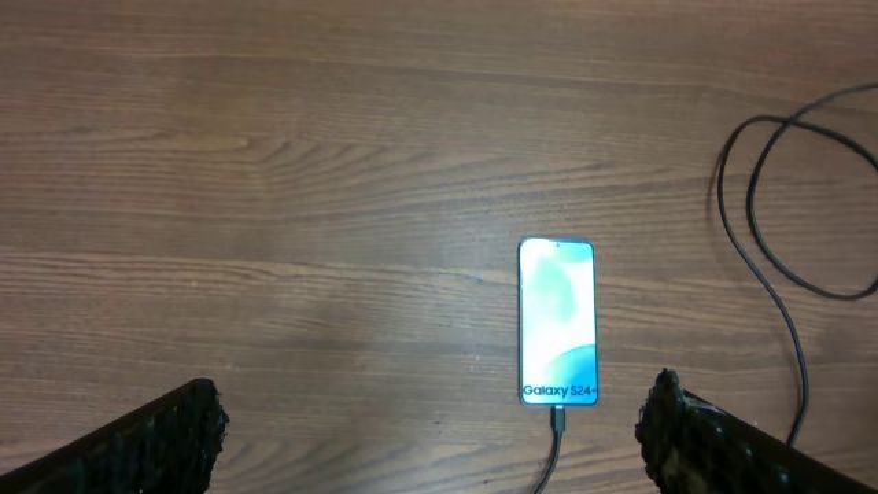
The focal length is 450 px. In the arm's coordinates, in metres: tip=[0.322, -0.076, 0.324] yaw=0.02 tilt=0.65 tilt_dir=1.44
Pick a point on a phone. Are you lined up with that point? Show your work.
Phone: at (556, 261)
Going straight down, the gripper lands at: (397, 348)
Error right in the picture ≈ 0.155 m
Error up in the picture ≈ 0.086 m
Picture right, in the arm's axes = (cos(yaw), sin(yaw)) = (cos(0.02), sin(0.02)) = (1.000, 0.020)
Picture up, in the arm's axes = (-sin(yaw), cos(yaw)) = (-0.020, 1.000)
Move = error right × picture right + error up × picture up = 0.155 × (1.000, 0.020) + 0.086 × (-0.020, 1.000) = (0.153, 0.089) m
Target = tip + move = (0.322, -0.076) + (0.153, 0.089) = (0.475, 0.013) m
Distance to move = √(0.153² + 0.089²) = 0.177 m
Lined up (within 0.02 m)? 0.177 ≥ 0.02, so no
